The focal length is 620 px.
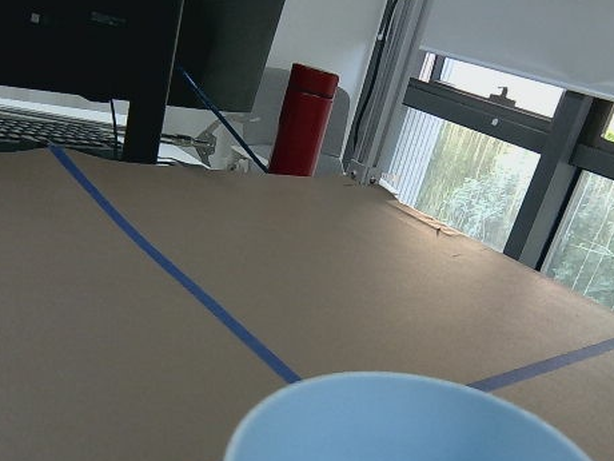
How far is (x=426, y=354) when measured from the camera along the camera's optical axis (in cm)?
38.1

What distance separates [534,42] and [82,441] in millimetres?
1918

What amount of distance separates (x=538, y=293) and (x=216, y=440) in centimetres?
39.6

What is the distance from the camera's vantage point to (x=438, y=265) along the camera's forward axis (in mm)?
562

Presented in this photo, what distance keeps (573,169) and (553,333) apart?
1648 millimetres

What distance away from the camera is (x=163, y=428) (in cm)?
25.3

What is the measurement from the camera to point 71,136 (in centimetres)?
94.7

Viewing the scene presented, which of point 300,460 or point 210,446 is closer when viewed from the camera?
point 300,460

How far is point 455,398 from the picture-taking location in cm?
18.2

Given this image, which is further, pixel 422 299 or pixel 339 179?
pixel 339 179

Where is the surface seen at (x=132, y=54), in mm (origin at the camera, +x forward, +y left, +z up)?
(708, 194, 197)

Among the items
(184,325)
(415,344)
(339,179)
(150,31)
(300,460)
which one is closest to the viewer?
(300,460)

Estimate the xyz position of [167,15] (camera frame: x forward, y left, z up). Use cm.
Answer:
(63.0, 13.8, 21.3)

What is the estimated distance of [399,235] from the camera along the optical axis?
61.7 cm

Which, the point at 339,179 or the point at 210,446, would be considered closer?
the point at 210,446

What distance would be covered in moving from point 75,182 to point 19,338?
24.6 cm

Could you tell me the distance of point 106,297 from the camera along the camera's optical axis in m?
0.345

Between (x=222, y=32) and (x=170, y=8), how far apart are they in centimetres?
17.4

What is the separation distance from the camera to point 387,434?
0.603 ft

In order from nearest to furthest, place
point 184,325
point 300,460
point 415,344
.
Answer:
point 300,460 < point 184,325 < point 415,344

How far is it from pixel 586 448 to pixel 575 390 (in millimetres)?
70

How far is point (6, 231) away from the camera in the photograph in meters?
0.392

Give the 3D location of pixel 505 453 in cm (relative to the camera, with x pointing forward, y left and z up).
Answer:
(17.5, -5.8, -6.5)
